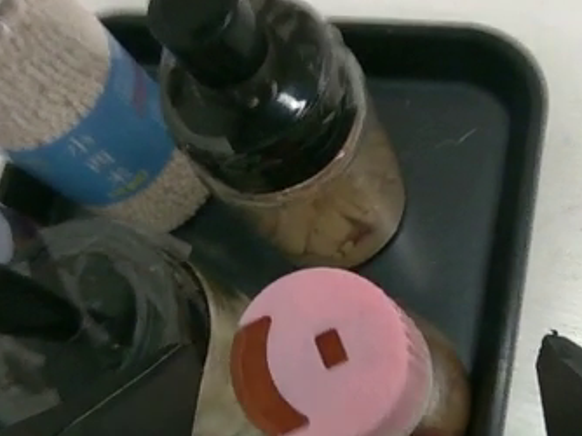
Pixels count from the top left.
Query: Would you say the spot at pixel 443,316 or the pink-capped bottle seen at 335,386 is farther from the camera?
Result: The spot at pixel 443,316.
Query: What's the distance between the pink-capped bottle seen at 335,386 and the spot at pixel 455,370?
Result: 9.3 centimetres.
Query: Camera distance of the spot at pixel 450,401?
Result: 22.9 centimetres.
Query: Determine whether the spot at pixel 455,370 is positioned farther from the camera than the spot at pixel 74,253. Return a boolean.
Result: True
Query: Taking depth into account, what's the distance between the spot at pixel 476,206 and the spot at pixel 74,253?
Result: 16.2 centimetres.
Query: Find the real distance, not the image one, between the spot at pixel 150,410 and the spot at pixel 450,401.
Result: 13.6 centimetres.
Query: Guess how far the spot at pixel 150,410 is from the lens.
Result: 12.2 centimetres.
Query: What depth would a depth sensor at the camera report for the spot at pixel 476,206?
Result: 28.4 centimetres.
